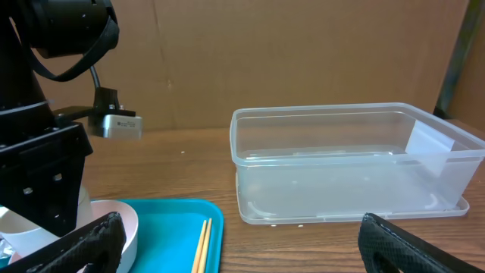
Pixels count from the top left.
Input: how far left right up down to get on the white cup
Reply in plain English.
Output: I'd say 18.5cm left and 9.8cm down.
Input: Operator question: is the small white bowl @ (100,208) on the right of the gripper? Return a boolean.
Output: false
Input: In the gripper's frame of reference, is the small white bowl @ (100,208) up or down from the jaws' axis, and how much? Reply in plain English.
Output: Move 13.7cm down.
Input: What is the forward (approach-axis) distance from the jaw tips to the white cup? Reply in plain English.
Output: 8.3cm or so.
